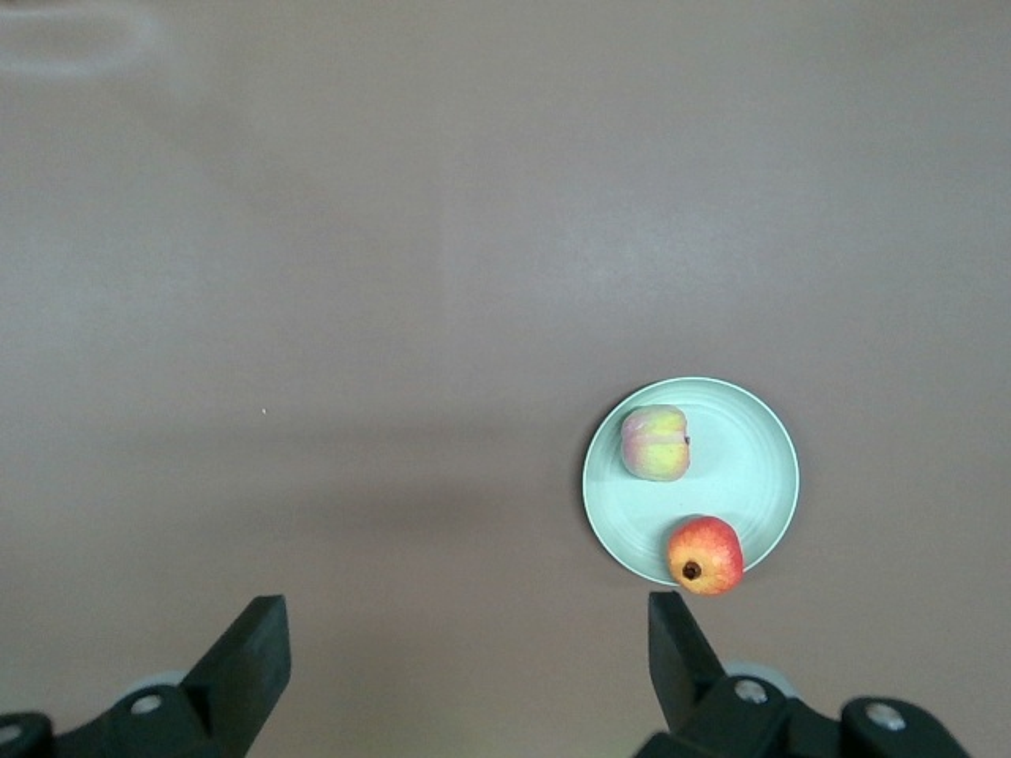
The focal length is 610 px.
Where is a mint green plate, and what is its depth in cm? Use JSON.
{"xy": [743, 480], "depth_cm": 64.9}
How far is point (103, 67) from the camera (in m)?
0.651
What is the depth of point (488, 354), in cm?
65.8
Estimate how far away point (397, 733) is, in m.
0.708
